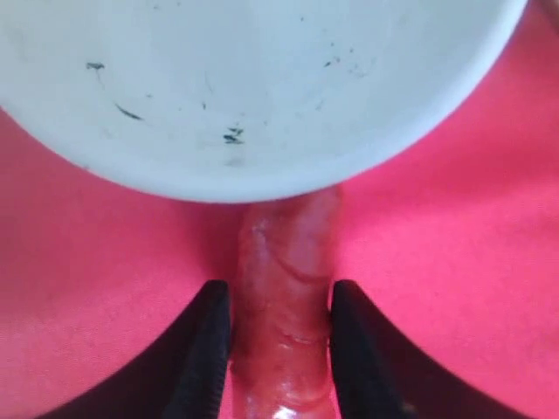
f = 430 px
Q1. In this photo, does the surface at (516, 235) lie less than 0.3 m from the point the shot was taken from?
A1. Yes

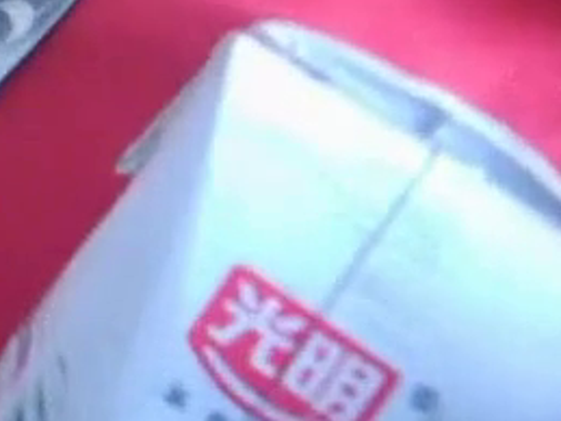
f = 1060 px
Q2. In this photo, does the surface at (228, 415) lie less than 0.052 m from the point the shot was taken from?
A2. No

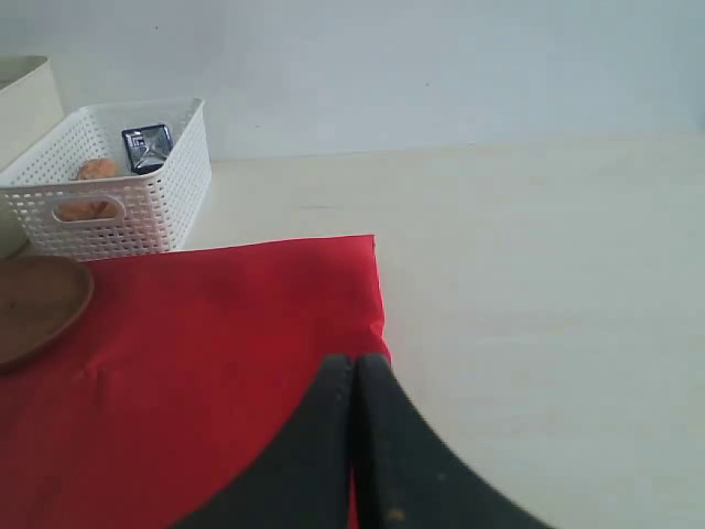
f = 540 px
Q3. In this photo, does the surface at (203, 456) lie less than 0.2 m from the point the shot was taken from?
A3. No

